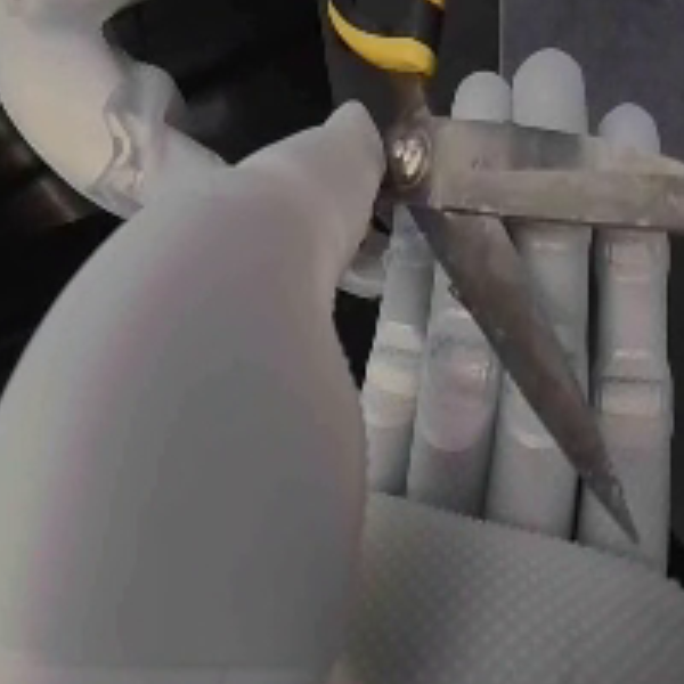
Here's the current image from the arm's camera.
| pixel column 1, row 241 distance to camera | 44.9 in |
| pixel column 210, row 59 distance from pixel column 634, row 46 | 44.4 in |
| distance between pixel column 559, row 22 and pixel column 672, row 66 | 2.9 in |
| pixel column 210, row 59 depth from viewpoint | 42.3 in |
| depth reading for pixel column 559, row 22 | 8.3 in |
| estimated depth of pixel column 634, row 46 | 6.8 in |
